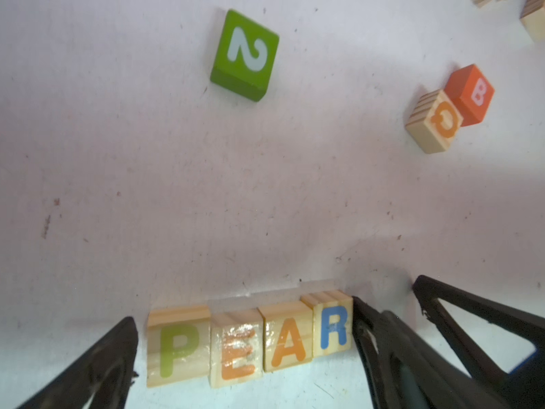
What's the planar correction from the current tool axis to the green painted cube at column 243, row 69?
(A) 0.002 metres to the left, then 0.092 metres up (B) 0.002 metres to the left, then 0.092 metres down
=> A
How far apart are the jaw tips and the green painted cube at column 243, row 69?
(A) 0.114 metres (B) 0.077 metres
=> A
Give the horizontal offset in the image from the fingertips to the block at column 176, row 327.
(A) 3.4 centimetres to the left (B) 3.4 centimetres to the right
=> A
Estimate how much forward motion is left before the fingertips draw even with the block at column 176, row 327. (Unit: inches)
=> 0.4 inches
